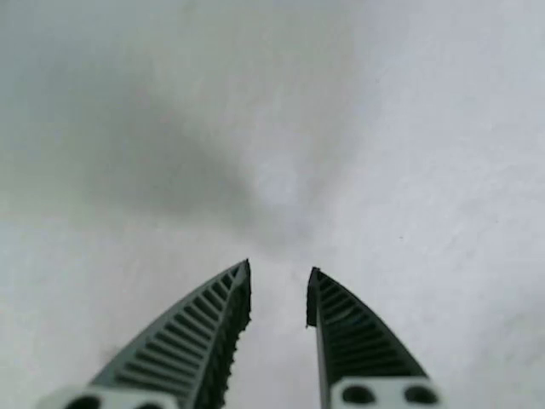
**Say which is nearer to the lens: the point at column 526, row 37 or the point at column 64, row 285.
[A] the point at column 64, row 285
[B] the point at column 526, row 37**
B

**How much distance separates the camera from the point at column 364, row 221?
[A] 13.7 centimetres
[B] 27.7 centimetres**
A

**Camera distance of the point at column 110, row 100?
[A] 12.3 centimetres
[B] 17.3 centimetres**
A

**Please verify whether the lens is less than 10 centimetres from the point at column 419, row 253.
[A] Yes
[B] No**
B

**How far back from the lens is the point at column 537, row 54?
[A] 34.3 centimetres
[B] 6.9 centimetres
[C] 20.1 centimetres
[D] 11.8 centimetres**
D

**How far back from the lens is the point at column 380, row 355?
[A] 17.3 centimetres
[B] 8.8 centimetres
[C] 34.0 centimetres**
B

